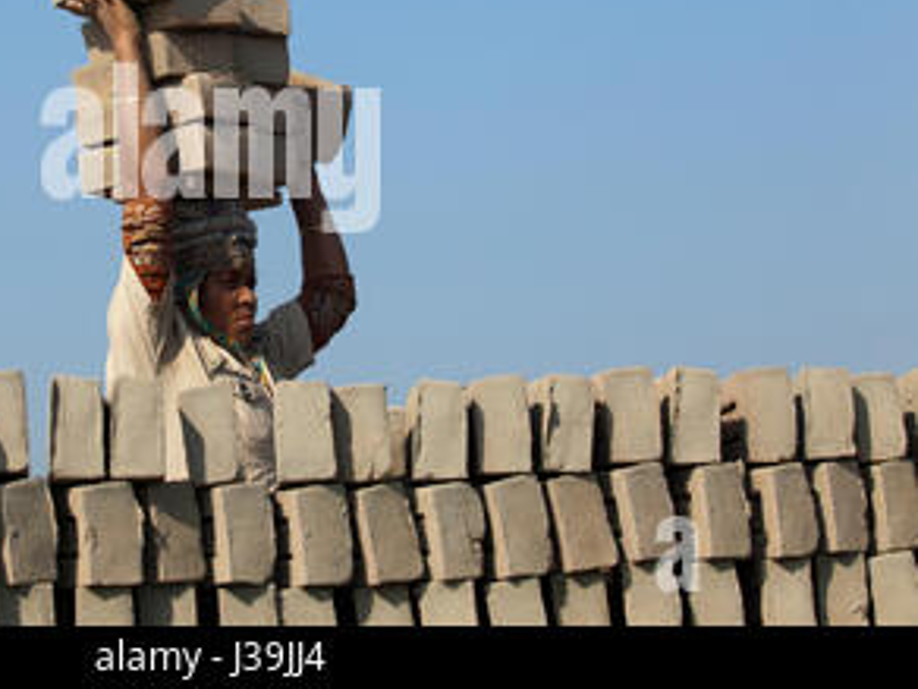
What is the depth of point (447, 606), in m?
7.910
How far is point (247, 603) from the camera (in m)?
7.648
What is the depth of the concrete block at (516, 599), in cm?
800.8
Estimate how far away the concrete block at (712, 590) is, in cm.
829.7
